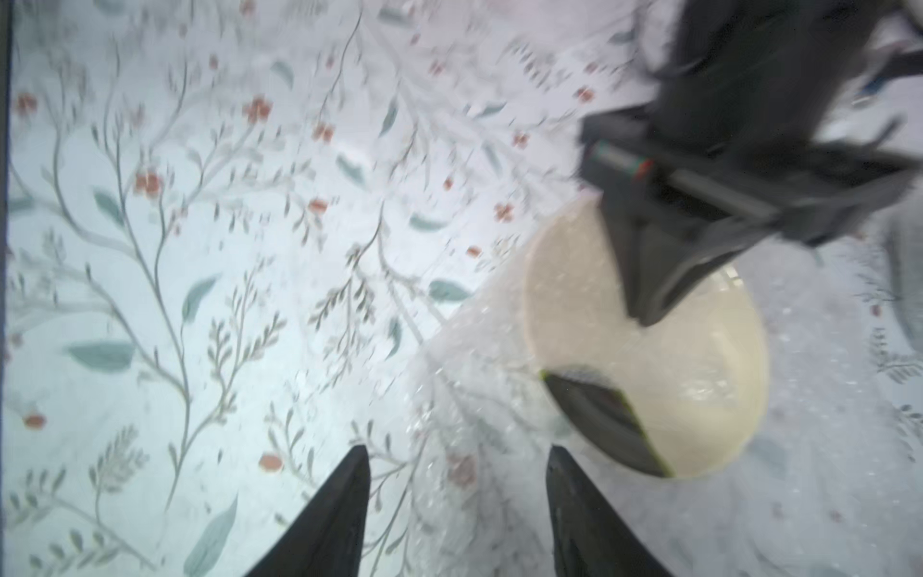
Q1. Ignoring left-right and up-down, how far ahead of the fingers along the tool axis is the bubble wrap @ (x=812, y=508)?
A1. 5.0 centimeters

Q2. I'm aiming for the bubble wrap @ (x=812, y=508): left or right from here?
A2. right

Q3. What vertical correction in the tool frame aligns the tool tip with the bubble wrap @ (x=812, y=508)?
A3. down: 10.2 centimeters

